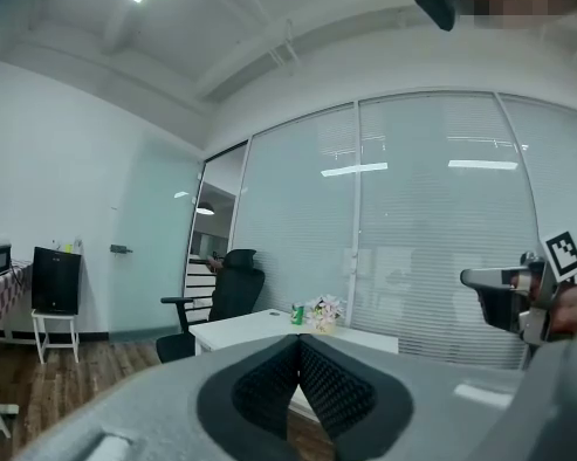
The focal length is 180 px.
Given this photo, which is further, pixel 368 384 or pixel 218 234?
pixel 218 234

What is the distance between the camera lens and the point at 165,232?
194.2 centimetres

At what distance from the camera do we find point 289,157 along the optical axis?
4.877ft

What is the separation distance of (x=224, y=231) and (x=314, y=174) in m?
1.33

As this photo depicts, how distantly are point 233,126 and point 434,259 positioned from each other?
2535mm

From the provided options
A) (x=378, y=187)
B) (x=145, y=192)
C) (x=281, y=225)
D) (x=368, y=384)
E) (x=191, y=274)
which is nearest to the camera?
(x=368, y=384)

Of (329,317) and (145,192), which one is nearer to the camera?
(329,317)

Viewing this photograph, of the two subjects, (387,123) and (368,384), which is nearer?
(368,384)

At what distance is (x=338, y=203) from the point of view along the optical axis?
1.15 m

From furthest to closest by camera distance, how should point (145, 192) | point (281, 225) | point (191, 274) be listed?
point (191, 274), point (145, 192), point (281, 225)

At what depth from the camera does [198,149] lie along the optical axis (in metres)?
2.33

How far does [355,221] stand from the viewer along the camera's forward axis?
3.434 ft

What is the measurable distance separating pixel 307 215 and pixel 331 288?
1.751 feet

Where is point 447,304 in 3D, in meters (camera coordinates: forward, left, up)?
(0.666, -0.829, -0.369)

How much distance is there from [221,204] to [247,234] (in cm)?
94.2

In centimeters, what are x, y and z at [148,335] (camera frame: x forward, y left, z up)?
(158.4, 170.4, -119.2)

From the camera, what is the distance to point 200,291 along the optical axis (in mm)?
2406

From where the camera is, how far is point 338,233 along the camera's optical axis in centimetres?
110.1

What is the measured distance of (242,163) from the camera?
1866mm

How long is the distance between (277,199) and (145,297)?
1.88 m

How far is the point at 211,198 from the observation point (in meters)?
2.38

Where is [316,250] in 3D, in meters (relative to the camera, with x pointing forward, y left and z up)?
(1.160, -0.187, -0.136)

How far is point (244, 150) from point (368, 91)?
146.3cm
